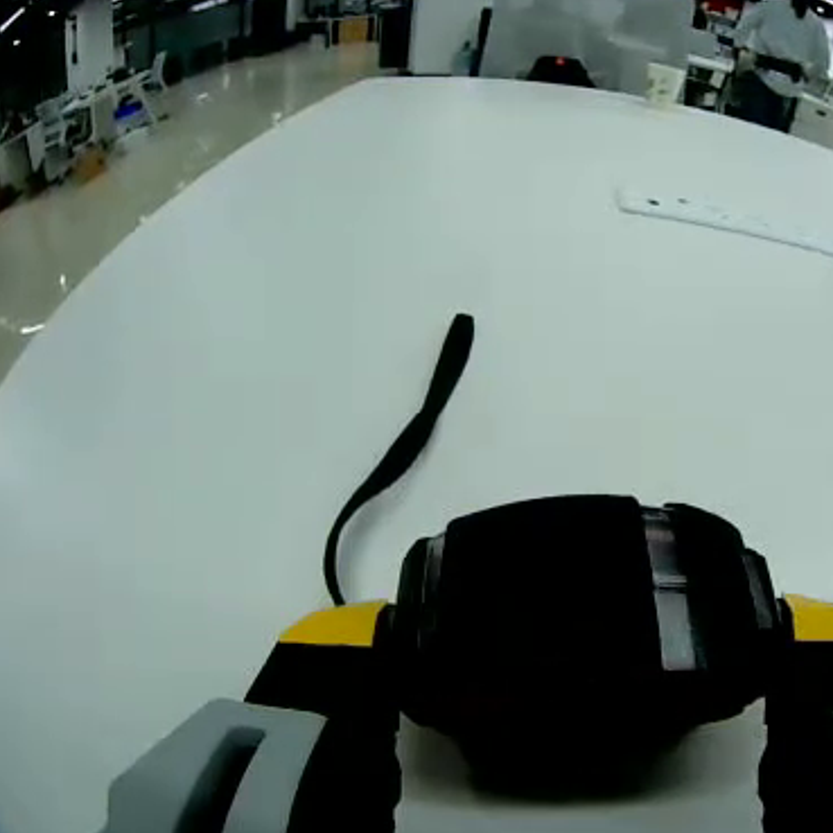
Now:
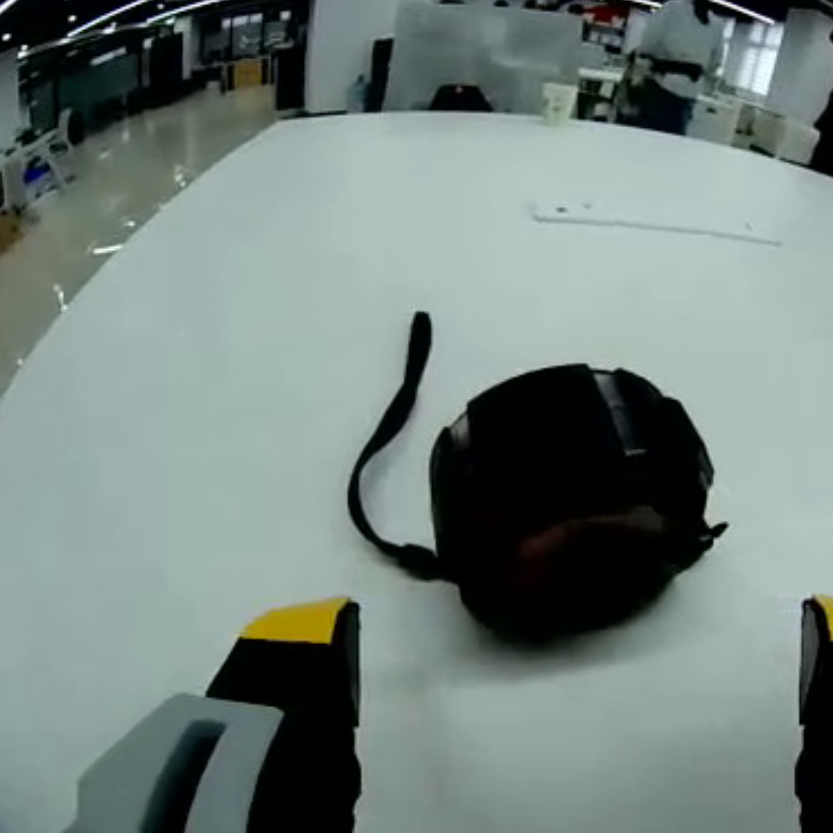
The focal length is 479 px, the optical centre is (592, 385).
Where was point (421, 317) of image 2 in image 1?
[463, 320]
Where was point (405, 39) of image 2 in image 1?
[504, 9]
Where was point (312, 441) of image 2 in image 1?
[311, 462]
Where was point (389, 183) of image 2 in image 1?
[467, 154]
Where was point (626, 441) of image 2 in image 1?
[672, 643]
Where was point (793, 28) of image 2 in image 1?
out of view
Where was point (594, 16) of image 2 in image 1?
[709, 6]
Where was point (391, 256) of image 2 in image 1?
[450, 238]
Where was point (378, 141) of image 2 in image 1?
[469, 109]
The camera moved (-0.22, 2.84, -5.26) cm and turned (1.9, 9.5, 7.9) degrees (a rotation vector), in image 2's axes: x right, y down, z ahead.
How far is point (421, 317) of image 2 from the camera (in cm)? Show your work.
Match in image 1: (463, 320)
Lens distortion: too large to triangulate
Depth: about 28.2 cm
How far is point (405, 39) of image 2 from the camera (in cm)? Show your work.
Match in image 1: (504, 9)
Lens distortion: too large to triangulate
Depth: about 81.3 cm
